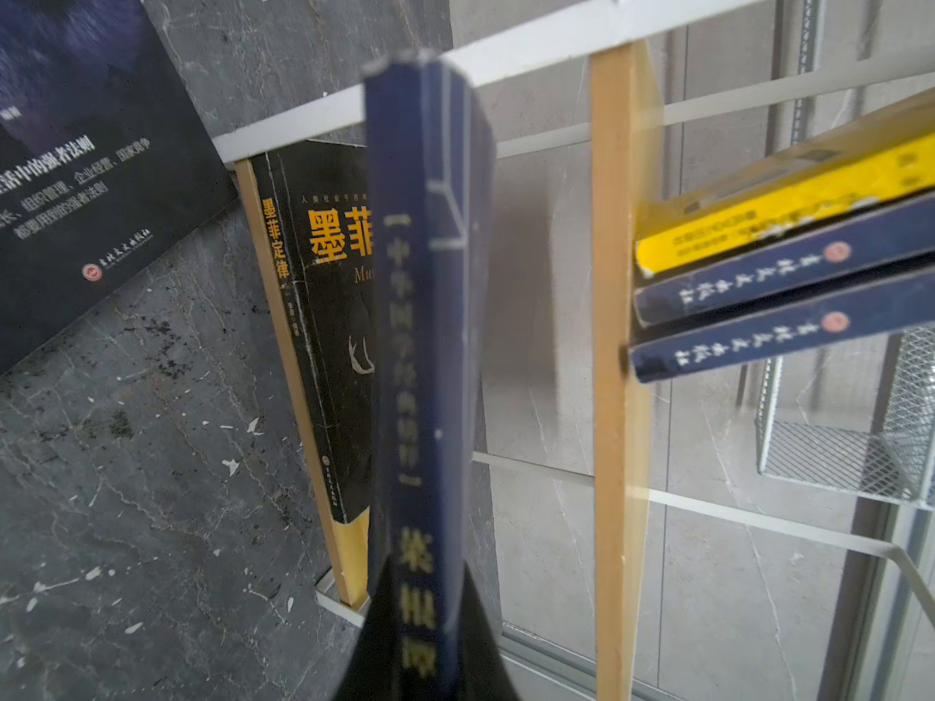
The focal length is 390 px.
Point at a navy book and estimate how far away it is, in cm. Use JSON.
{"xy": [865, 242], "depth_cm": 10.0}
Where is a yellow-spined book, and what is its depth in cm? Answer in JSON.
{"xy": [881, 149], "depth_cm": 9.8}
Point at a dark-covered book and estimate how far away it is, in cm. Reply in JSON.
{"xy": [59, 171], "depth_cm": 14.5}
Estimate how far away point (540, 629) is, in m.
0.646
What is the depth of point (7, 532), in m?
0.154
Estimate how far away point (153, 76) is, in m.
0.169
